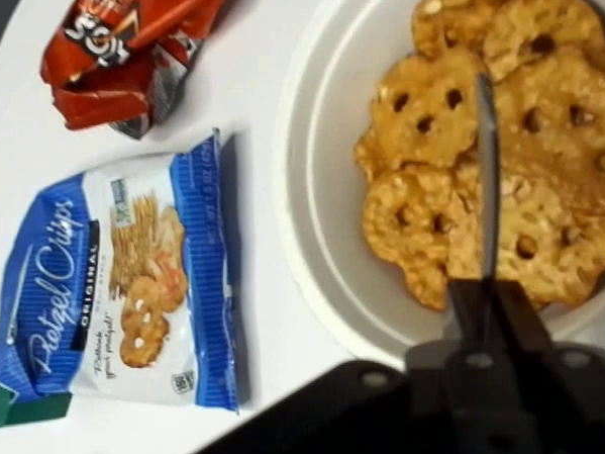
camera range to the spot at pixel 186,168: 14.6 in
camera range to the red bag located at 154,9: 14.9 in
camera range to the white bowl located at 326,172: 11.1 in
